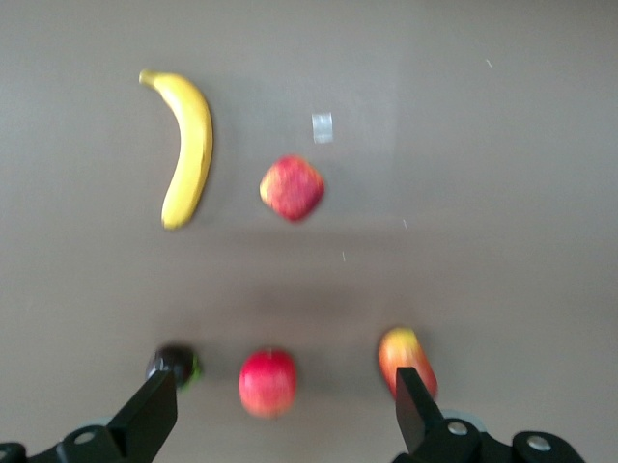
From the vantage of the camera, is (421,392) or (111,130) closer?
(421,392)

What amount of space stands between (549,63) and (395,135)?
0.665 ft

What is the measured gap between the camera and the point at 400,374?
14.8cm

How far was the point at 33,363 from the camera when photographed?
528 mm

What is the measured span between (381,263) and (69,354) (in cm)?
45.7

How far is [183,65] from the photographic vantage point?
1.483 feet

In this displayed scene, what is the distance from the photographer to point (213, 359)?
525 mm

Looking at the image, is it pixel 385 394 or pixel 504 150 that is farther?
pixel 385 394

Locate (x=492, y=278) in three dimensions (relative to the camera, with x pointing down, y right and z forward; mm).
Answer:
(57, 243, 500)

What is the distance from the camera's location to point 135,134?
0.468 metres

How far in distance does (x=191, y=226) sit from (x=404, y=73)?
32.8 cm

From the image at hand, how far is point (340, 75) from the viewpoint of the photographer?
45.3cm

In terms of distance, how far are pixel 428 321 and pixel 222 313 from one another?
28.2 centimetres

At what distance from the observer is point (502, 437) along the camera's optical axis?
1.791 feet

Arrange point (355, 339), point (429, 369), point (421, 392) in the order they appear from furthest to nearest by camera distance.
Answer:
point (355, 339), point (429, 369), point (421, 392)

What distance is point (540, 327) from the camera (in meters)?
0.512

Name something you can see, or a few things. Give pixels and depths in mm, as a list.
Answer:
- banana (188,146): 439 mm
- apple (291,188): 426 mm

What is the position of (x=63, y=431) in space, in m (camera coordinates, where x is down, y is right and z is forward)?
(0.290, -0.368, 0.549)
